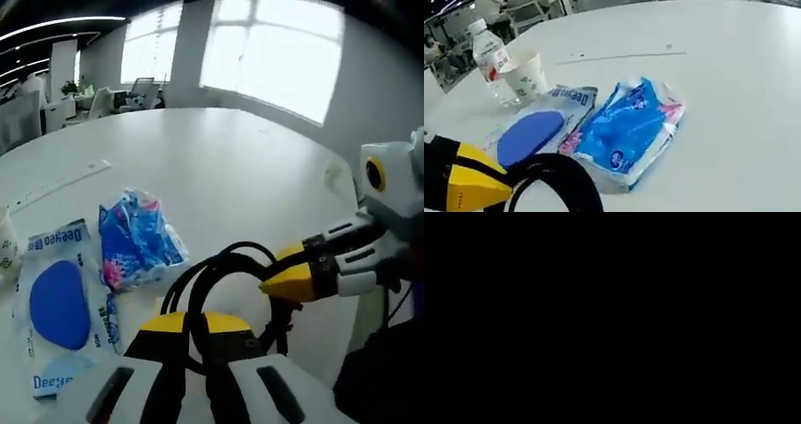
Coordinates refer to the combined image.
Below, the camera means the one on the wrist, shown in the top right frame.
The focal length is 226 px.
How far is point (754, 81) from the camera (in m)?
0.285
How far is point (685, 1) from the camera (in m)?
0.762
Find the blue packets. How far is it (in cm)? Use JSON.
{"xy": [628, 133], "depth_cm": 24.6}
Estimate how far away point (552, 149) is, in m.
0.293
